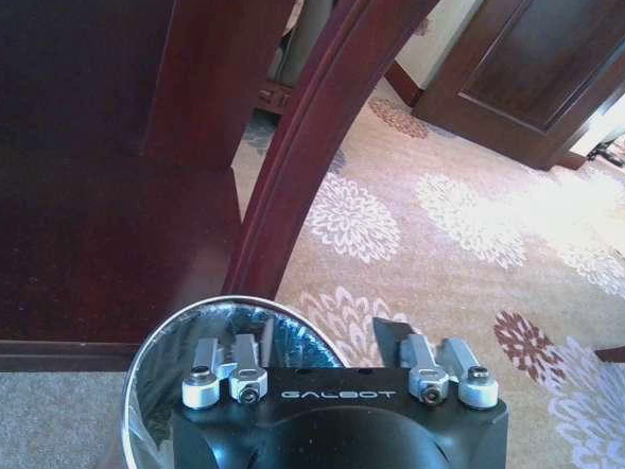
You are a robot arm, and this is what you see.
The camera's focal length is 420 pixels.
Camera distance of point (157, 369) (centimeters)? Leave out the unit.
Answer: 43.5
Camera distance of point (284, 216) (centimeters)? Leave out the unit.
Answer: 51.2
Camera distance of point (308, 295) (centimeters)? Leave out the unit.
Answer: 84.4
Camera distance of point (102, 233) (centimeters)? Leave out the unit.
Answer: 64.0
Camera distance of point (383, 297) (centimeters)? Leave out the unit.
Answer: 94.0
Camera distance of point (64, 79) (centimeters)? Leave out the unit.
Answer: 67.7
